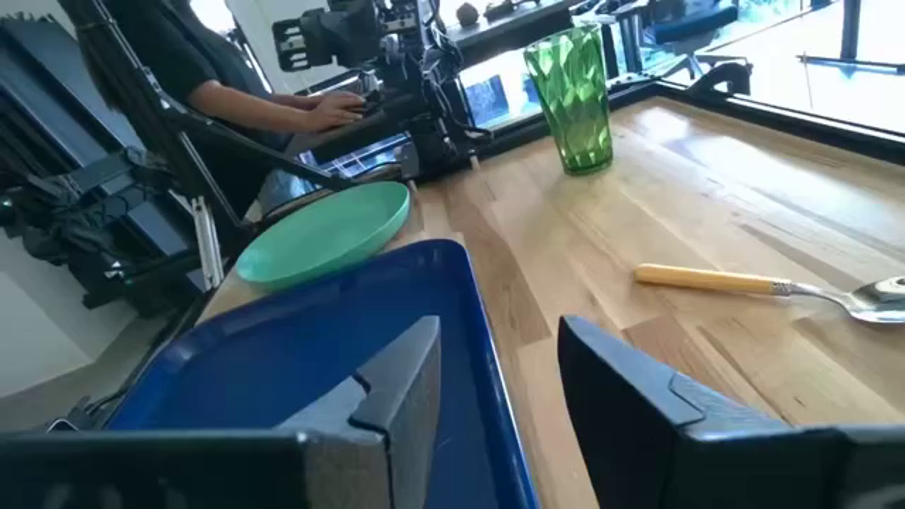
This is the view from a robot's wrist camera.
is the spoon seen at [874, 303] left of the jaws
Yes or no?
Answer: No.
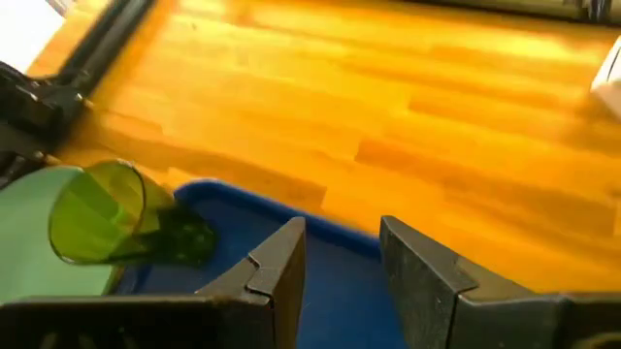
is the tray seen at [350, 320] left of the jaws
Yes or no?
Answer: No.
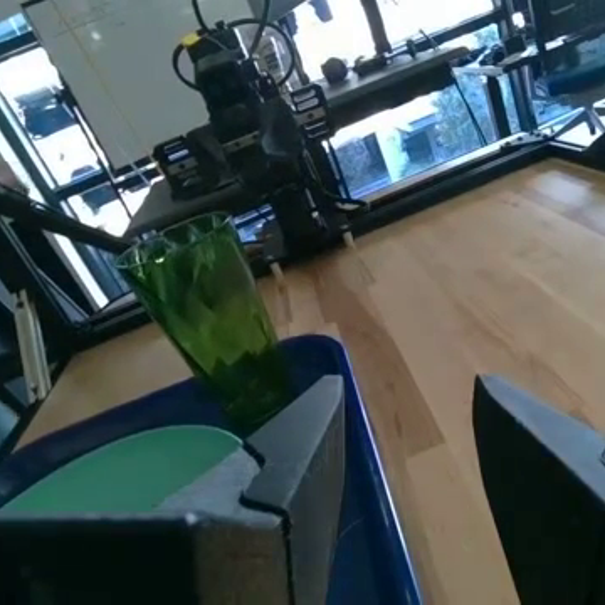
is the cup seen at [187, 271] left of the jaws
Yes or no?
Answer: Yes.
